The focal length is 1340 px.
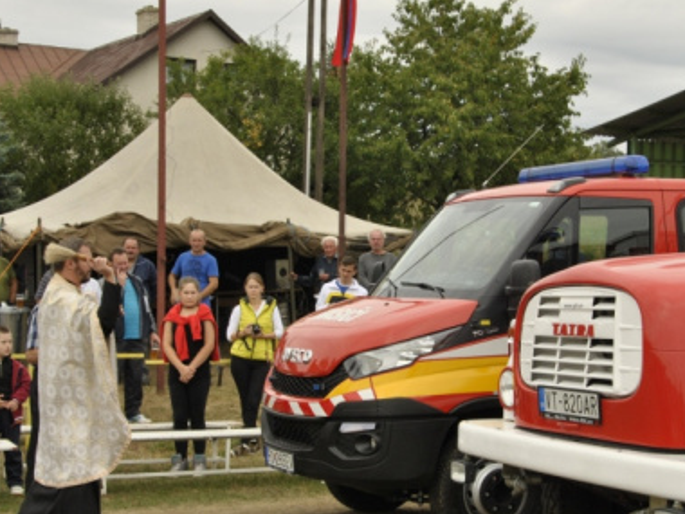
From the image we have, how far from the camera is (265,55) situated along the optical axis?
45.2 m

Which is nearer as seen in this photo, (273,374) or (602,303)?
(602,303)

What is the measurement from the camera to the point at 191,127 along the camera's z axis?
2403cm

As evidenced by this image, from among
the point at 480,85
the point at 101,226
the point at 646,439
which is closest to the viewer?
the point at 646,439

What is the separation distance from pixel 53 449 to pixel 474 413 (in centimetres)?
269

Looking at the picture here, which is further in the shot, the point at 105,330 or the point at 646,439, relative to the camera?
the point at 105,330

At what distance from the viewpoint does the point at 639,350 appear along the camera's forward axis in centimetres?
561

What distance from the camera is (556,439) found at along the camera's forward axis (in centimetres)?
608

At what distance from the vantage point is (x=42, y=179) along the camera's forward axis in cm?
4392

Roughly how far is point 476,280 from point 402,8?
35450 millimetres

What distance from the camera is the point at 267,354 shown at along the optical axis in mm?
12299

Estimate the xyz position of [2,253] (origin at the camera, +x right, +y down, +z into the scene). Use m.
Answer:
(-5.20, -0.05, 20.85)

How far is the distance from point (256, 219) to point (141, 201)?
2000mm

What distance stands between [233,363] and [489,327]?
414 centimetres

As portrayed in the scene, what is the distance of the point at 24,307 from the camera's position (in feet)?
67.0

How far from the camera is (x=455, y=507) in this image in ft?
28.3

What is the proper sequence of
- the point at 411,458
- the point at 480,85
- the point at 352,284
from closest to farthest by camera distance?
the point at 411,458
the point at 352,284
the point at 480,85

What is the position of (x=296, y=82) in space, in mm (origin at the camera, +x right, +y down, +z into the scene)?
(-1516, -5799, 44716)

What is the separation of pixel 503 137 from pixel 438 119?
2060 millimetres

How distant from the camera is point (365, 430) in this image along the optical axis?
8.61 metres

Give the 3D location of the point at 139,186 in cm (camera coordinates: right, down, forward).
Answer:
(-335, -116, 2242)

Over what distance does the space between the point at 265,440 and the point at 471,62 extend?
110ft
